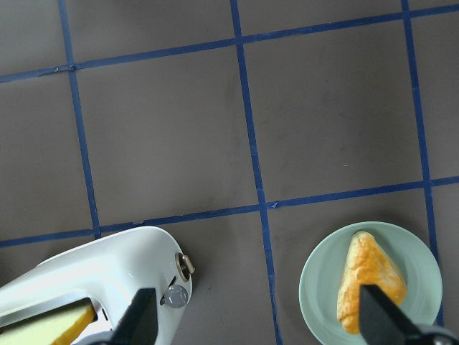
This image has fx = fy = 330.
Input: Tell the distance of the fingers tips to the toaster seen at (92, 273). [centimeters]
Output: 23.0 cm
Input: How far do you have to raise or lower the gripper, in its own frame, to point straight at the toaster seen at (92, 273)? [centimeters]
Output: down by 5.7 cm
